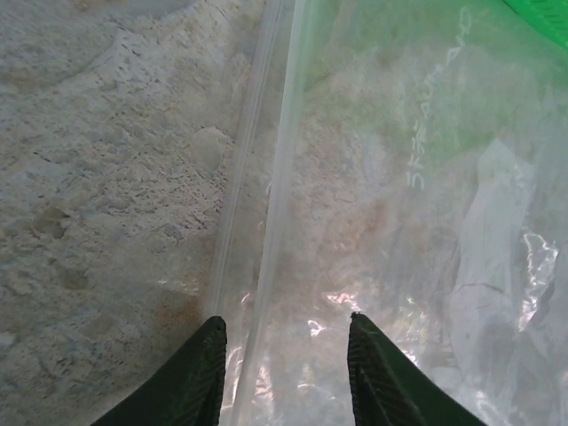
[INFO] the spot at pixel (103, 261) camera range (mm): 79
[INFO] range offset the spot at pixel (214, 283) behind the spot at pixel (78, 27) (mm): 27
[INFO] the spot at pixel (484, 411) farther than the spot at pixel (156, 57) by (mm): 150
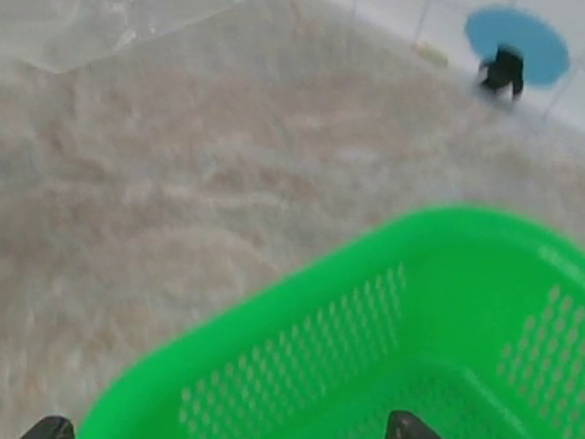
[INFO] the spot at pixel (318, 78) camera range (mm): 556
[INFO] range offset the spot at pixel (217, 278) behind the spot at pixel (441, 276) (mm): 64
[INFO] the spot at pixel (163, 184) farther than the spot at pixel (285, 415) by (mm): 122
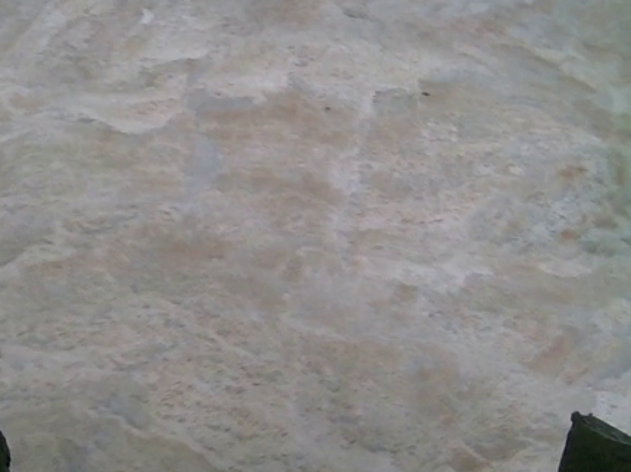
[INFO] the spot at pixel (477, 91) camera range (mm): 245
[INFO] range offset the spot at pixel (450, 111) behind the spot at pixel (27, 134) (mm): 45
